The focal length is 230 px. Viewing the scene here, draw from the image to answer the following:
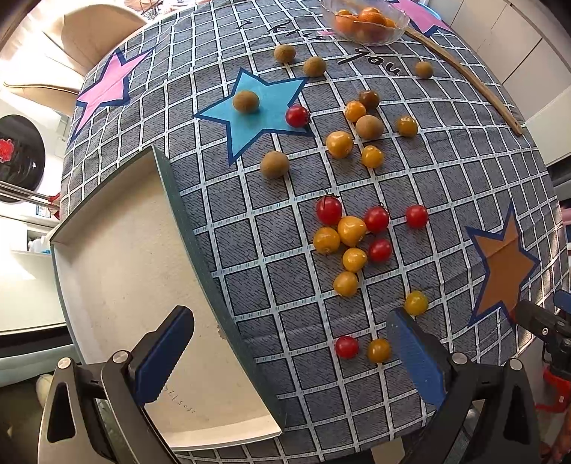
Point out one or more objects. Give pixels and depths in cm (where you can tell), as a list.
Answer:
- glass bowl [363, 18]
- checked tablecloth [271, 243]: 20.0 cm
- white tray [136, 285]: 20.2 cm
- blue star [256, 112]: 22.4 cm
- red cherry tomato [346, 347]: 17.0 cm

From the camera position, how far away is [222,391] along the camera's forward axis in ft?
0.59

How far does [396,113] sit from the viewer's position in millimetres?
211

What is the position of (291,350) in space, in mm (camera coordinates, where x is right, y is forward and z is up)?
(5, 185, -104)

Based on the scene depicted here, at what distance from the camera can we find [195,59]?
0.25 m

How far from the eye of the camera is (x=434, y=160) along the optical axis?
20.2 cm

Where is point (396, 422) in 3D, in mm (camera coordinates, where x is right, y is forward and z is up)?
(115, 159, -197)

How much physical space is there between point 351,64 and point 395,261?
241mm

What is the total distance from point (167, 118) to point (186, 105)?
0.03 metres

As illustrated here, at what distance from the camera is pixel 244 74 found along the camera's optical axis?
23.6 cm

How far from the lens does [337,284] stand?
0.18m

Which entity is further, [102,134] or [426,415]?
[102,134]

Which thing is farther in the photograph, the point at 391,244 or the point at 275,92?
the point at 275,92

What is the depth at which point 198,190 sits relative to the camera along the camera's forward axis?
0.21 metres

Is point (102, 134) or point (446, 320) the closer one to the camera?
point (446, 320)

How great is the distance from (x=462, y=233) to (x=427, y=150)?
0.312ft

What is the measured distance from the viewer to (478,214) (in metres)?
0.19

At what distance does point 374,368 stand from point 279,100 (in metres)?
0.29
